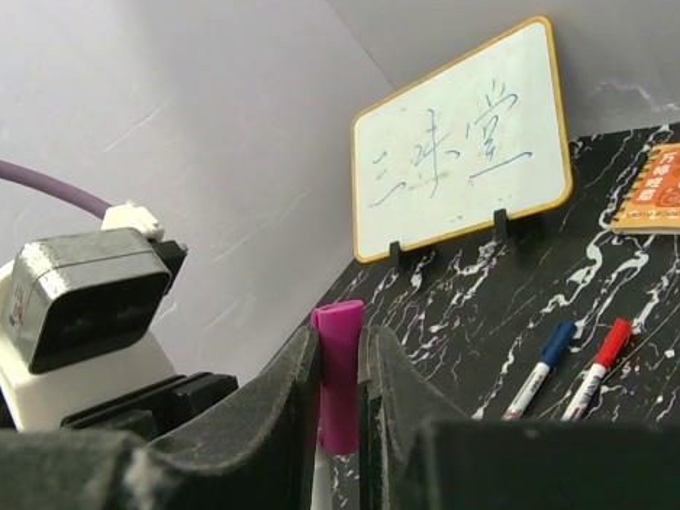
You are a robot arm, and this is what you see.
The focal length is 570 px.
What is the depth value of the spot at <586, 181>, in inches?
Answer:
Depth: 22.3 in.
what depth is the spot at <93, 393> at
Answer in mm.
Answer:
198 mm, roughly.
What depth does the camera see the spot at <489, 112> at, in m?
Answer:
Approximately 0.613 m.
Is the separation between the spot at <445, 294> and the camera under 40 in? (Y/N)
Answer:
Y
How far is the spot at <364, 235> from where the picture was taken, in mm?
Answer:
Roughly 728 mm.
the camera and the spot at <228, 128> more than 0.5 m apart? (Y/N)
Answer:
Y
